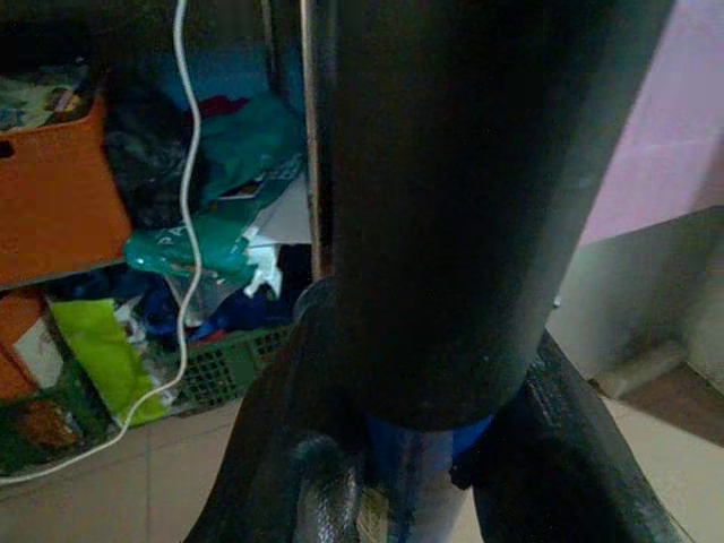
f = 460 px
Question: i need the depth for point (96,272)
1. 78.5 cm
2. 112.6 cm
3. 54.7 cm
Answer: 1

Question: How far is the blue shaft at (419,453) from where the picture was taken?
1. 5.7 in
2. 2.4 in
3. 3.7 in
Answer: 2

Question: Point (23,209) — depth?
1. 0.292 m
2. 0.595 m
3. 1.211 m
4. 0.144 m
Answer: 2

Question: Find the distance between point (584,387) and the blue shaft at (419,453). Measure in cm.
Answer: 2.5 cm

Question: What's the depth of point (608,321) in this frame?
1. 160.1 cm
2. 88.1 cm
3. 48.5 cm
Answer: 2

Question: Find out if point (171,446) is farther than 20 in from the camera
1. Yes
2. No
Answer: 1

